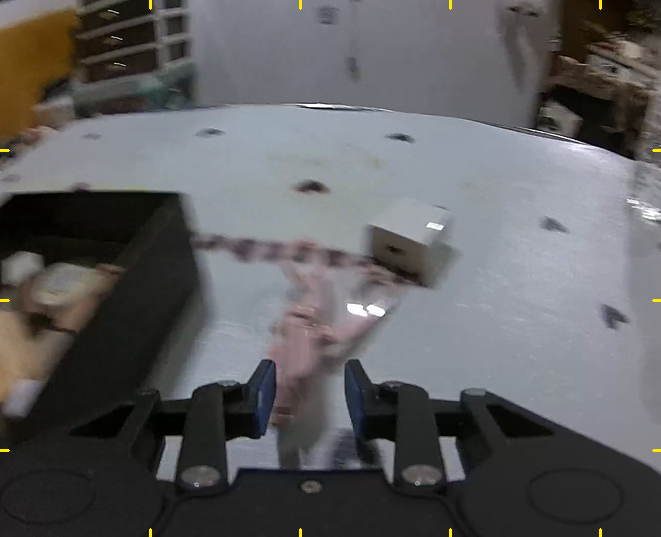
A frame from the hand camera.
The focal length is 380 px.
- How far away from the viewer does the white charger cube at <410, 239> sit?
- 245 millimetres
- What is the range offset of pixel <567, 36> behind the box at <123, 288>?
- 2040 millimetres
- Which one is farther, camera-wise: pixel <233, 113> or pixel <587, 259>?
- pixel <233, 113>
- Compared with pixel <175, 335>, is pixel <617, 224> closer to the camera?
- no
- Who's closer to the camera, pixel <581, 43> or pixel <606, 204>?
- pixel <606, 204>
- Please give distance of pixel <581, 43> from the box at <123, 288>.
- 3465 millimetres
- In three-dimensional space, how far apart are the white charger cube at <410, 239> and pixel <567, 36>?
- 3324 millimetres
